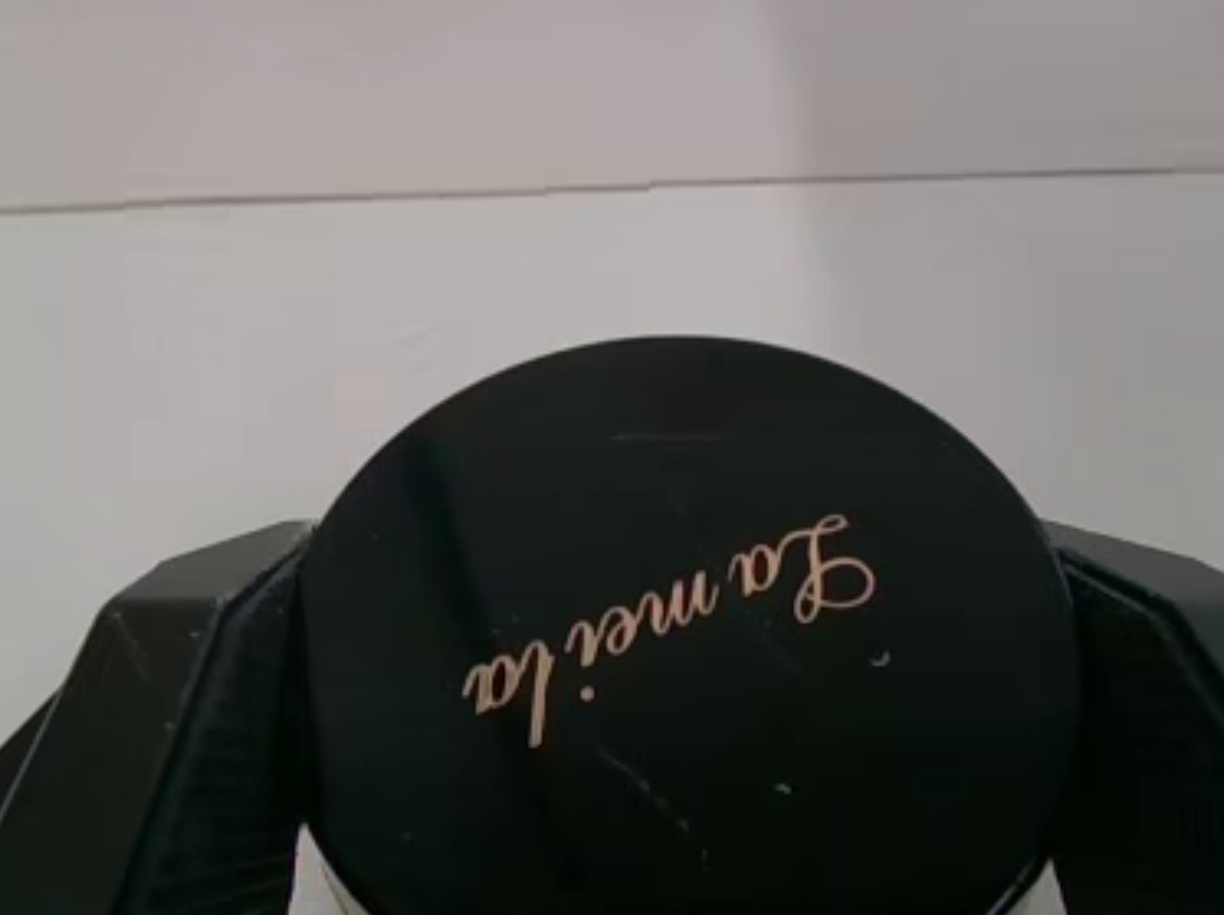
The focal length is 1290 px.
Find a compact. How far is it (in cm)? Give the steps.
Position in the image: (687, 641)
Opposite edges: (303, 741), (1074, 741)
Apparent span = 1074 − 303 = 771 px
Physical span ≈ 4.4 cm
Depth = focal length × physical span ÷ apparent span = 1290 × 4.4 ÷ 771 = 7.4 cm
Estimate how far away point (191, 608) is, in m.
0.073
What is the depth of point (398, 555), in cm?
8.1
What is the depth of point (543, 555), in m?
0.080
